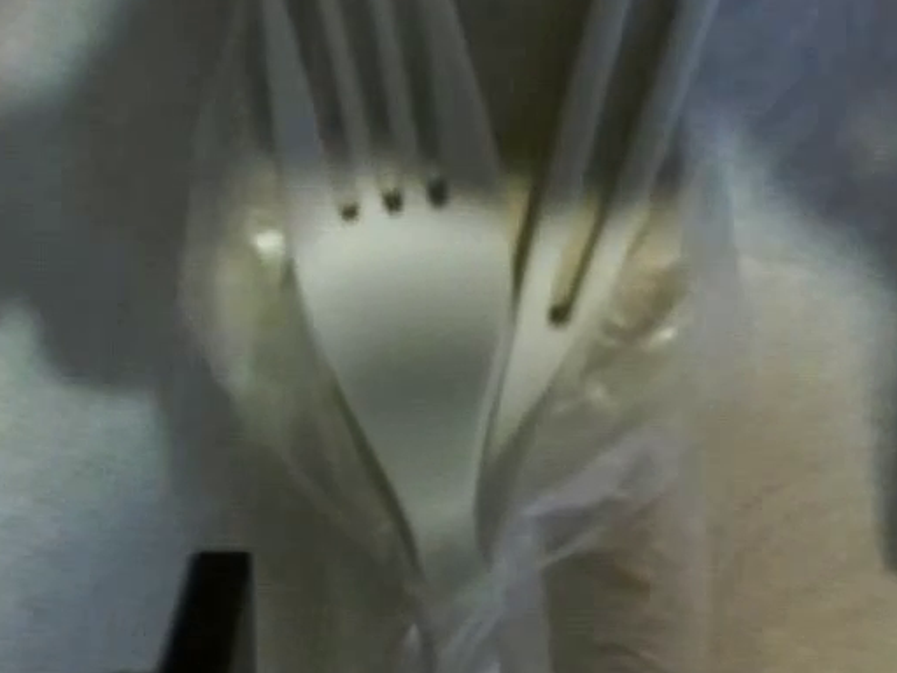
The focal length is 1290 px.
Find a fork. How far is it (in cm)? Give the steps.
Location: (400, 232)
Edge pixels: (294, 287), (512, 242)
Apparent size = √((512 − 294)² + (287 − 242)²) = 223 px
True size ≈ 2.5 cm
Distance from the camera = focal length × true size ÷ apparent size = 1290 × 2.5 ÷ 223 = 14.5 cm
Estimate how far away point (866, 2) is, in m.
0.139
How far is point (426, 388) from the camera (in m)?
0.150
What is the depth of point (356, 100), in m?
0.139
